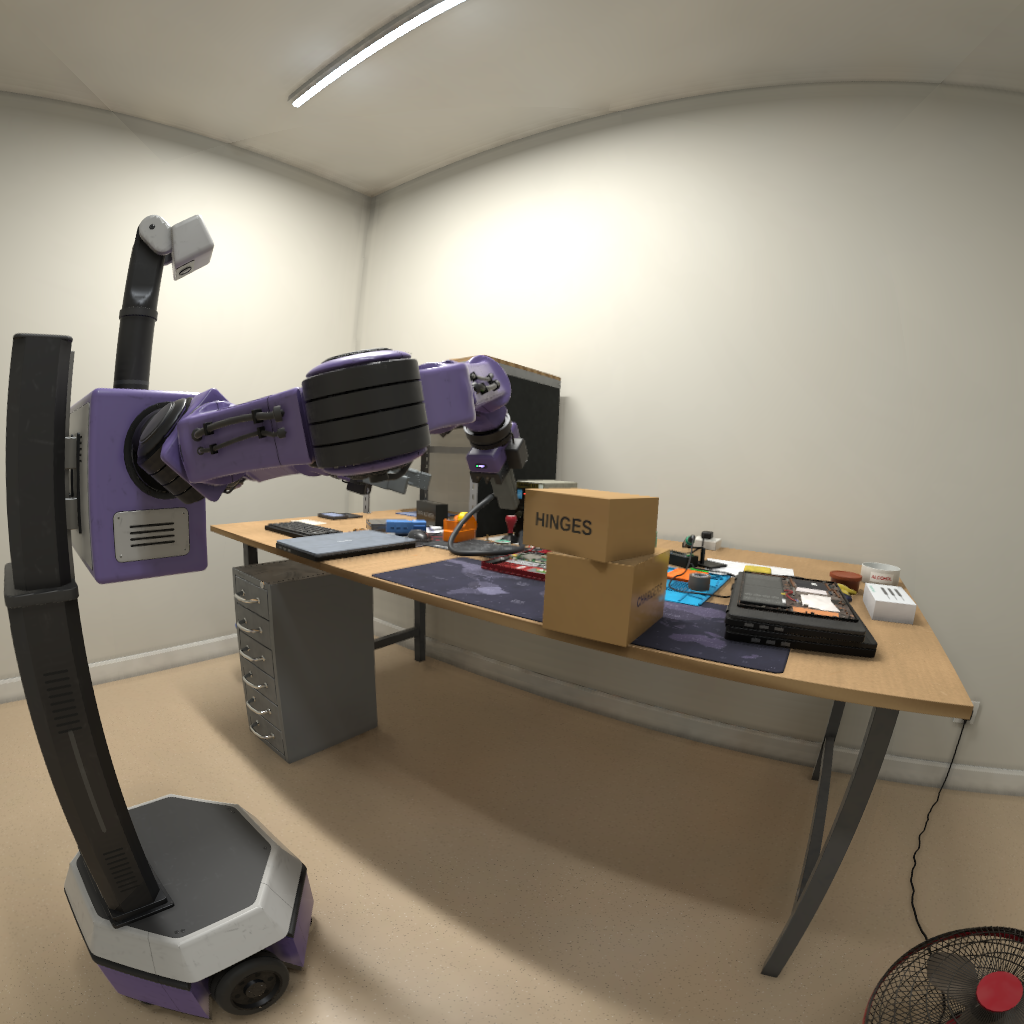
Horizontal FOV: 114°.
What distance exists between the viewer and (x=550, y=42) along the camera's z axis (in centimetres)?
130.8

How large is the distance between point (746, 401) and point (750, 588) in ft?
3.138

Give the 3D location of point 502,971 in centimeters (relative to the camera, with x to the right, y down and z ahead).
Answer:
(-1.9, 93.7, 75.9)

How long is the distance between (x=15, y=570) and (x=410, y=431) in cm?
58.7

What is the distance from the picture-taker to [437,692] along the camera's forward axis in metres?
2.106

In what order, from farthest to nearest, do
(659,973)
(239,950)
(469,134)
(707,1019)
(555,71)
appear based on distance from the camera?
(469,134) > (555,71) > (659,973) > (707,1019) > (239,950)

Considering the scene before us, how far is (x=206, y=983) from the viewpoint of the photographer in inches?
20.70

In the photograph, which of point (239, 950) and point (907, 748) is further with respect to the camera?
point (907, 748)

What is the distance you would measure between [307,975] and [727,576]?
1303 mm

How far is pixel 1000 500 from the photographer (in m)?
1.094

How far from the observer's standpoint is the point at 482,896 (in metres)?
0.985

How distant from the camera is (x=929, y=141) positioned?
1.039m

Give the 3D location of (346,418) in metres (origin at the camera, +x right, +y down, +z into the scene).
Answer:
(-0.116, -0.065, 0.345)

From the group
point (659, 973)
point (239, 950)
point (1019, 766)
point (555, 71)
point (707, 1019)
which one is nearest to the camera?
point (239, 950)

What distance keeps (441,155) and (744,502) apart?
217.6 centimetres

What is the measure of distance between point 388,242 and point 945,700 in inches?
116.75

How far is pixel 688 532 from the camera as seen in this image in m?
1.736

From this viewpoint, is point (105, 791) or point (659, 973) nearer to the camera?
point (105, 791)

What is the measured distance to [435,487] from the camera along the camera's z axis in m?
2.411

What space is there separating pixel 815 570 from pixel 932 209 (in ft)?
4.285

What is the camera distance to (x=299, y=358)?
7.966ft

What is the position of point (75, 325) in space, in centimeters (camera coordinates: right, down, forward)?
(-176.8, -75.5, 146.6)

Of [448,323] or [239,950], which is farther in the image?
[448,323]
